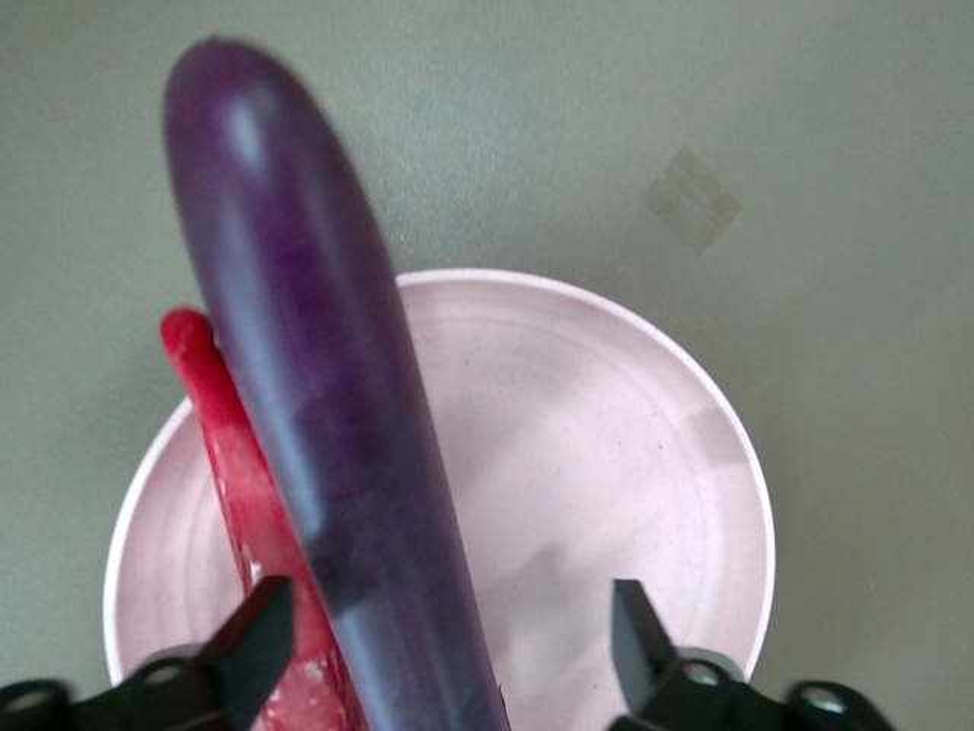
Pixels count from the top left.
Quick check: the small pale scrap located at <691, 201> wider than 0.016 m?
yes
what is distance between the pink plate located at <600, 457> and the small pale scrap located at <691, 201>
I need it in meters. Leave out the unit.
0.090
